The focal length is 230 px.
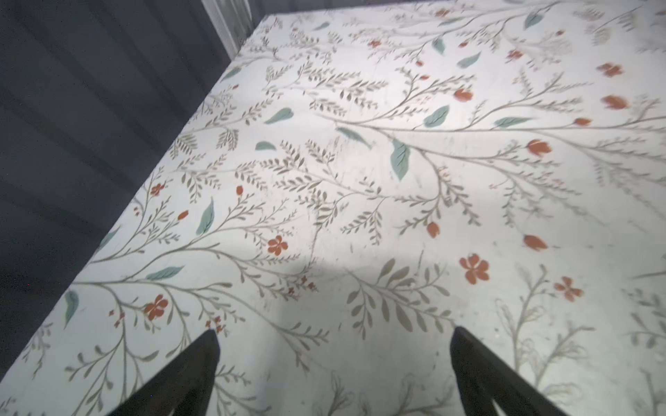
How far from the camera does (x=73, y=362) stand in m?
0.15

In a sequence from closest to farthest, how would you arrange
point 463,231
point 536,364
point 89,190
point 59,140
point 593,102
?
point 536,364 → point 463,231 → point 593,102 → point 59,140 → point 89,190

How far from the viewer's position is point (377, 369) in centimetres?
12.3

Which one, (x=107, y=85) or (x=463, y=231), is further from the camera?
(x=107, y=85)

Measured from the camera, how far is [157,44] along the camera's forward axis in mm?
283

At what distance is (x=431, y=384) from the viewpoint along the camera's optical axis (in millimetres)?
116

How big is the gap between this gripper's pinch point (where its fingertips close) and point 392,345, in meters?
0.05

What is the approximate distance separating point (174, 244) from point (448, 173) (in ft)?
0.71

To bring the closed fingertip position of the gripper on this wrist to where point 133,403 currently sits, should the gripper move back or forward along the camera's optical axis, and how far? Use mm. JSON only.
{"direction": "back", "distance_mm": 33}

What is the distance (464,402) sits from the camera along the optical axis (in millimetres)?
85

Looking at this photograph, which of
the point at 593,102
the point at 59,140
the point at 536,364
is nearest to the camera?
the point at 536,364

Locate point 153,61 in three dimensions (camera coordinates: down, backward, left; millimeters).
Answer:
(-166, -283, 216)

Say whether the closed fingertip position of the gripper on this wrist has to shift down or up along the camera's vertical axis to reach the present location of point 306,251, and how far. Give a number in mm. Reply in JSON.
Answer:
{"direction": "up", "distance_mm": 22}

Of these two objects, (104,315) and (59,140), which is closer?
(104,315)

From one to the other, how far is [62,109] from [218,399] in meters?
0.28

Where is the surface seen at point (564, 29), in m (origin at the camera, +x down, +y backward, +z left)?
(-0.164, -0.229, -0.228)

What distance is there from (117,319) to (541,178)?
306 mm

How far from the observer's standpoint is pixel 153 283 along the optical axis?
0.17m

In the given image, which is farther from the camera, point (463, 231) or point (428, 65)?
point (428, 65)

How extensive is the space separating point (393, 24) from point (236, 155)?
0.24 meters

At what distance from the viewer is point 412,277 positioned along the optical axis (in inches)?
5.60

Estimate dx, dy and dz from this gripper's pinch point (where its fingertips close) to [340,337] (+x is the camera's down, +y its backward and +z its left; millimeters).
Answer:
(19, -38, -4)

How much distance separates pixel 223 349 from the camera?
141mm

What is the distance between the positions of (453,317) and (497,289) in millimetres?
30

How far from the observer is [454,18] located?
0.27m

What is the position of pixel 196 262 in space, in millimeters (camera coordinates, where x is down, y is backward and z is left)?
(38, -173, 100)

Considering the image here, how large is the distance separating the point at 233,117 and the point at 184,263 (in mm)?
151
